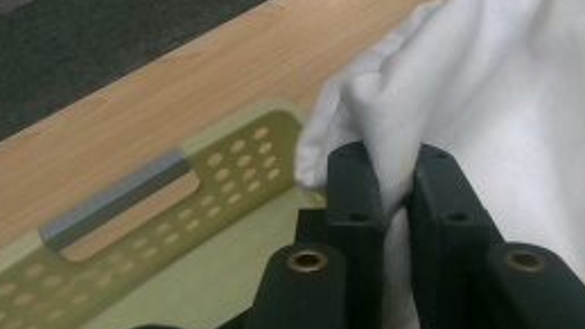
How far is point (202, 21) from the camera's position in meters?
1.24

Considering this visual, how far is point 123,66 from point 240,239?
98.0cm

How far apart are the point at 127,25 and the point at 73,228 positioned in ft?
3.64

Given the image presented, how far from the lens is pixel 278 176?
327 mm

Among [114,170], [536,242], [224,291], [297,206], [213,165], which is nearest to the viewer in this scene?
[536,242]

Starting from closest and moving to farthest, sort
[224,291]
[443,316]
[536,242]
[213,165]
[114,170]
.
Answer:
[443,316] → [536,242] → [213,165] → [224,291] → [114,170]

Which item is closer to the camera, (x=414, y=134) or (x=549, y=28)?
(x=414, y=134)

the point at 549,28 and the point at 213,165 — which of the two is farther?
the point at 213,165

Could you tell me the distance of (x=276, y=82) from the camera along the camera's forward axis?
389 mm

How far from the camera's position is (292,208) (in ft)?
1.09

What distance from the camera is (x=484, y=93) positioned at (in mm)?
110

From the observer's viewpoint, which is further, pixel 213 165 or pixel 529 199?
pixel 213 165

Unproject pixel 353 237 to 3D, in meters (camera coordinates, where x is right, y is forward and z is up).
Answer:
(0.010, 0.076, -0.011)

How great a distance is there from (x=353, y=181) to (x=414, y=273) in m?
0.02

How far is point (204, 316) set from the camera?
1.004ft

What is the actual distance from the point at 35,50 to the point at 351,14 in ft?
3.50

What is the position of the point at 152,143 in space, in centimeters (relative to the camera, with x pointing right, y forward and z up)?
(-10.2, 37.2, 1.6)

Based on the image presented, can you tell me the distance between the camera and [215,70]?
1.309ft

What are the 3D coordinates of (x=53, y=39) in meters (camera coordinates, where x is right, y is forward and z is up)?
(-0.584, 1.250, 0.308)

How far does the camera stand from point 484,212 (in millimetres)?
74

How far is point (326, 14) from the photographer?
1.376 ft

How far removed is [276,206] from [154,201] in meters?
0.08

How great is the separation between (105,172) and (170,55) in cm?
11.1
